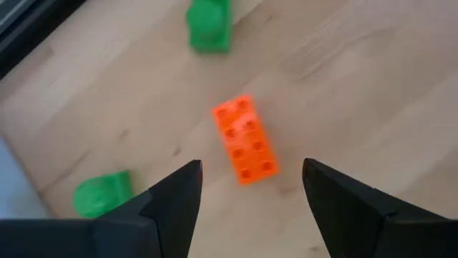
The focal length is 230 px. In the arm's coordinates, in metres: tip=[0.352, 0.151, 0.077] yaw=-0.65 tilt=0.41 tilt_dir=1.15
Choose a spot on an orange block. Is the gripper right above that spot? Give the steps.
Orange block: at (247, 145)
Spot straight below the gripper: (253, 161)
Error right in the image ~ -0.005 m
Error up in the image ~ 0.011 m
Image right, in the arm's axes = (cos(yaw), sin(yaw)) = (cos(-0.65), sin(-0.65)) = (0.796, -0.605)
Image up, in the arm's axes = (-sin(yaw), cos(yaw)) = (0.605, 0.796)
Move = error right * image right + error up * image up = -0.005 * (0.796, -0.605) + 0.011 * (0.605, 0.796) = (0.003, 0.012) m
Goal = tip + move = (0.352, 0.151) + (0.003, 0.012) = (0.355, 0.163) m
Distance to move = sqrt(0.003**2 + 0.012**2) = 0.012 m
Lined up (within 0.02 m)? 0.012 < 0.02, so yes
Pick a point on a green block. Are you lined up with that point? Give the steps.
Green block: at (102, 193)
Spot straight below the gripper: (253, 161)
Error right in the image ~ -0.115 m
Error up in the image ~ -0.025 m
Image right, in the arm's axes = (cos(yaw), sin(yaw)) = (cos(-0.65), sin(-0.65)) = (0.796, -0.605)
Image up, in the arm's axes = (-sin(yaw), cos(yaw)) = (0.605, 0.796)
Move = error right * image right + error up * image up = -0.115 * (0.796, -0.605) + (-0.025) * (0.605, 0.796) = (-0.107, 0.050) m
Goal = tip + move = (0.352, 0.151) + (-0.107, 0.050) = (0.245, 0.201) m
Distance to move = sqrt((-0.107)**2 + 0.050**2) = 0.118 m
Lined up (within 0.02 m)? 0.118 >= 0.02, so no
